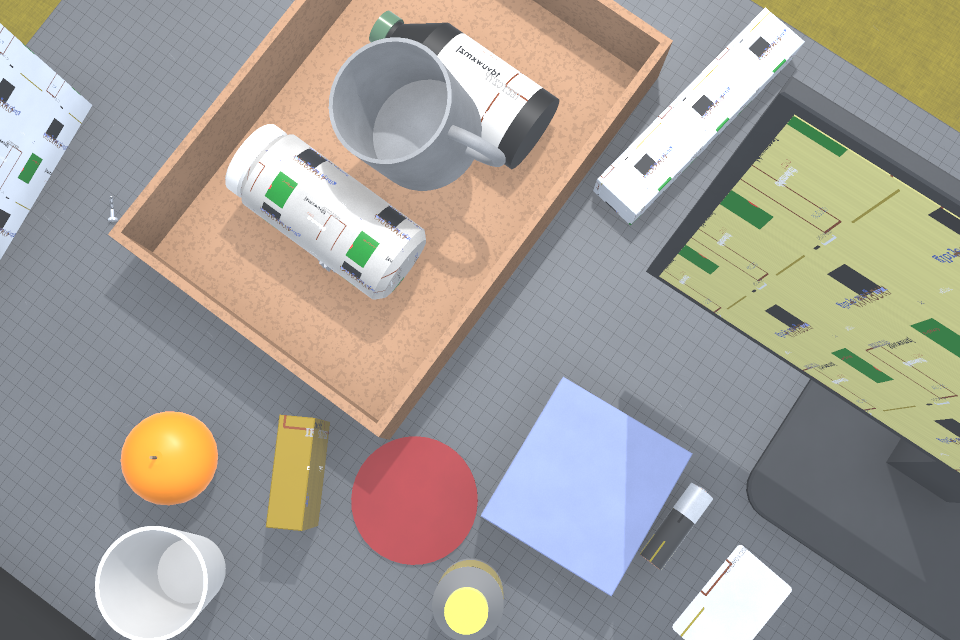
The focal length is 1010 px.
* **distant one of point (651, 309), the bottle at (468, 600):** point (651, 309)
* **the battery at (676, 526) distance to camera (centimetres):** 78.3
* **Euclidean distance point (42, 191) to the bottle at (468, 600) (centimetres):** 49.9
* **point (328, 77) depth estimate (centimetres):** 86.1
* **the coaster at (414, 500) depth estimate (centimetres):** 80.7
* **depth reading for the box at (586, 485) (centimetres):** 75.2
